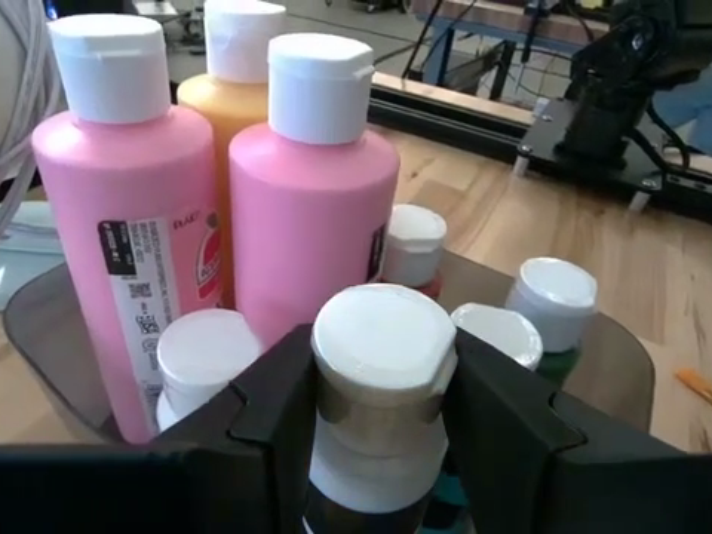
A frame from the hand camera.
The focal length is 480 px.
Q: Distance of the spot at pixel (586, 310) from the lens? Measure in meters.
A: roughly 0.15 m
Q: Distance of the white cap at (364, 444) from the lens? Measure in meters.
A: roughly 0.09 m
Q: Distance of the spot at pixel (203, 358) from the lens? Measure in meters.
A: roughly 0.12 m
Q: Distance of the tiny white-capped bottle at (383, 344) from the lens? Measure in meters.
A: roughly 0.09 m
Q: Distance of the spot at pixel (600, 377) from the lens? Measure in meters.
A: roughly 0.17 m
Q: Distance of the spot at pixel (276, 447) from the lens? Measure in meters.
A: roughly 0.06 m
